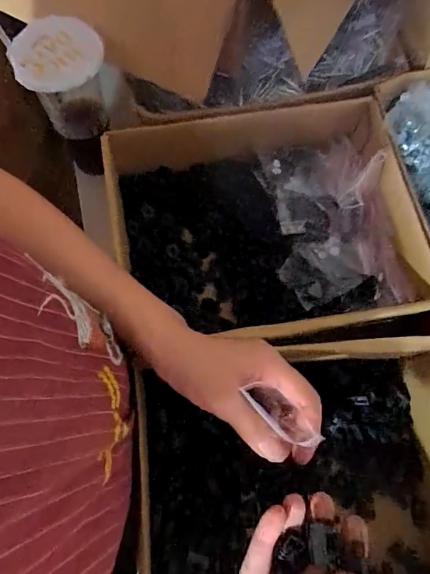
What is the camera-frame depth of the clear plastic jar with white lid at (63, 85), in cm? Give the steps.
Opposite edges: (66, 16), (67, 139)
Real span parallel to the image plane ≈ 13.5 cm
Span in pixels = √((67 − 66)² + (139 − 16)²) = 123 px
Focal length ≈ 400 px
Distance = focal length × real span ÷ span in pixels = 400 × 13.5 ÷ 123 = 43.9 cm
